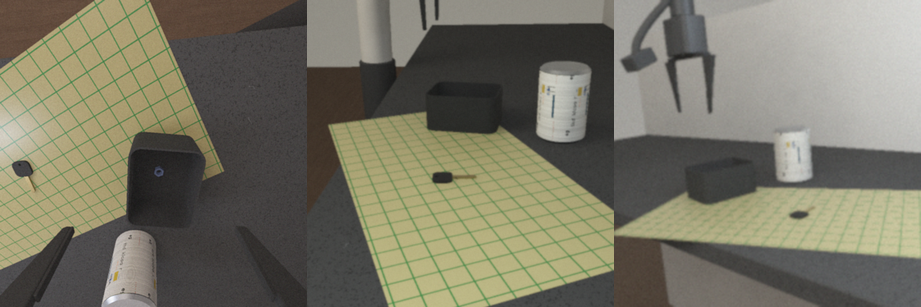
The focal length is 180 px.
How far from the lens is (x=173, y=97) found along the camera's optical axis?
235 mm

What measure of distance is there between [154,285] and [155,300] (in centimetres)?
1.7

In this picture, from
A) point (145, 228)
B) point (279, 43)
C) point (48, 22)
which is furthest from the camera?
point (48, 22)

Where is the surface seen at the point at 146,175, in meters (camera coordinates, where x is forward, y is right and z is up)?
(0.278, -0.011, -0.034)

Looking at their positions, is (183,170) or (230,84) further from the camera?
(183,170)

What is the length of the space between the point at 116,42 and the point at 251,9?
1082 mm

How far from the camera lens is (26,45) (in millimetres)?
984

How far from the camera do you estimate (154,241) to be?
12.74 inches

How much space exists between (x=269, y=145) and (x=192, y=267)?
0.28m

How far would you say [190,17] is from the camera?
935 mm

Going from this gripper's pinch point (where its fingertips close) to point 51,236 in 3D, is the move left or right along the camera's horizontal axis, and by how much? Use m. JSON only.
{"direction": "left", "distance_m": 0.187}

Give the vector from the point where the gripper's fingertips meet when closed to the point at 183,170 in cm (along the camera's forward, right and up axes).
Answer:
(16.7, 4.5, 1.9)

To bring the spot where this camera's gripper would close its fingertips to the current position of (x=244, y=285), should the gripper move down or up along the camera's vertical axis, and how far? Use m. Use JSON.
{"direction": "down", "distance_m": 0.239}

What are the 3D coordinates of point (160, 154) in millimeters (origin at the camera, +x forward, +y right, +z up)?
(264, 11, -2)

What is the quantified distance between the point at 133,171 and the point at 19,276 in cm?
19.9

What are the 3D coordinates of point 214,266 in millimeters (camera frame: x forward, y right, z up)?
(365, 122, -227)

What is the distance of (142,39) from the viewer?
0.686 feet

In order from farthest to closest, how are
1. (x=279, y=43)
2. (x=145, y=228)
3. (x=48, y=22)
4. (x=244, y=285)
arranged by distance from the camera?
1. (x=48, y=22)
2. (x=244, y=285)
3. (x=145, y=228)
4. (x=279, y=43)

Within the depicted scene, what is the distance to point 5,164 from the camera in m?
0.27

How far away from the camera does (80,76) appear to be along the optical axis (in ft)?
0.74

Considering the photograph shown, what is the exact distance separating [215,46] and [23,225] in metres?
0.41

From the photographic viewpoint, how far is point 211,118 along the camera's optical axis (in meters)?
0.25

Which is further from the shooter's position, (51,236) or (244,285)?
(244,285)

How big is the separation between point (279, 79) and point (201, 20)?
36.89 inches

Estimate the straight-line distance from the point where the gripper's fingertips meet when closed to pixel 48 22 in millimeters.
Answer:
1235

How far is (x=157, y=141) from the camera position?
22.1 cm

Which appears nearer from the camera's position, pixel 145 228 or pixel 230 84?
pixel 230 84
